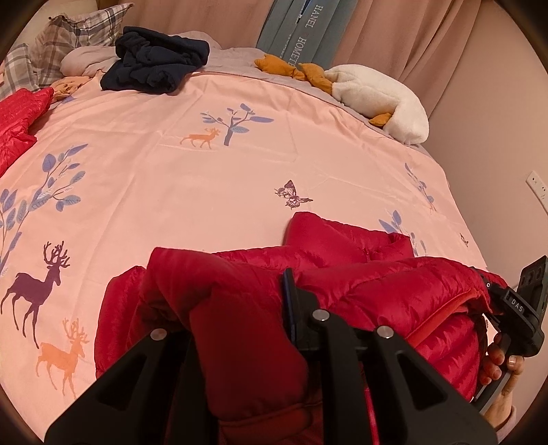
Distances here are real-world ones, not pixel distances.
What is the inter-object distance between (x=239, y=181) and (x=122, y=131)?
242 millimetres

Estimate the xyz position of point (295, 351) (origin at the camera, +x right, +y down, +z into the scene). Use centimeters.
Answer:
(0.9, 4.7, 6.6)

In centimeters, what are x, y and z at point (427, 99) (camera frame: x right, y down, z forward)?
(109.3, -86.4, 97.7)

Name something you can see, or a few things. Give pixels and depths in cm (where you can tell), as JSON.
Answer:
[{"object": "socket", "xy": [538, 185]}, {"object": "dark navy garment", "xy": [153, 65], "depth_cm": 35.5}, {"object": "red puffer jacket", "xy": [359, 284]}, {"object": "pink bedspread", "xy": [206, 178], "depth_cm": 26.6}, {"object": "white plush goose", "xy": [380, 92], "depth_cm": 58.1}]

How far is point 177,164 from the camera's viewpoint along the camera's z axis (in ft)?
0.871

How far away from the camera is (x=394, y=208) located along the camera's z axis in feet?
1.274

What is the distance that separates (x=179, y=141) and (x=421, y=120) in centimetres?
84.4

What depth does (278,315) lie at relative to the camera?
87mm

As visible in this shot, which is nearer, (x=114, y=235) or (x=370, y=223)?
(x=114, y=235)

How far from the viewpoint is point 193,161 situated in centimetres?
28.0

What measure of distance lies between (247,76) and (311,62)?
31.77 inches

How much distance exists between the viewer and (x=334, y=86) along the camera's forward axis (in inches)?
24.09

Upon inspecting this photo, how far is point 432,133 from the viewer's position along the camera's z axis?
3.546 feet

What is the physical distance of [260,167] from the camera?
0.321 m

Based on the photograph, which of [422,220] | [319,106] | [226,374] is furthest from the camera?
[319,106]

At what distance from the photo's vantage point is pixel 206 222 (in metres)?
0.223

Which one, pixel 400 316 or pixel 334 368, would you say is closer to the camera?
pixel 334 368

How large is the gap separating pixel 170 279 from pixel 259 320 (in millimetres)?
46
